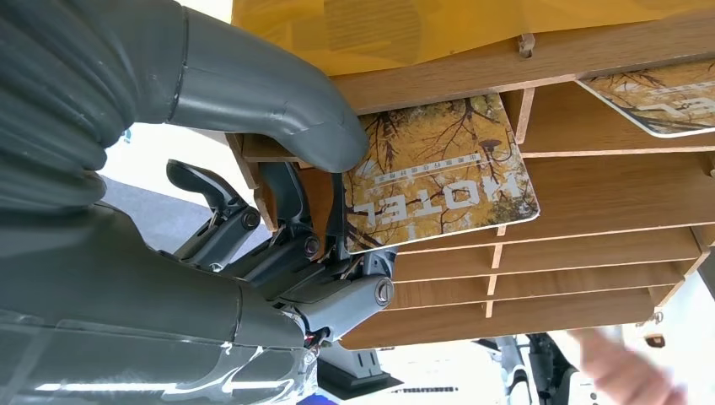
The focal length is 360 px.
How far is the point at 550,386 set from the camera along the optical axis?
168.4cm

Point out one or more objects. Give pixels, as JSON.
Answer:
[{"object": "yellow room key card", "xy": [439, 180]}, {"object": "wooden card rack", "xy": [590, 194]}]
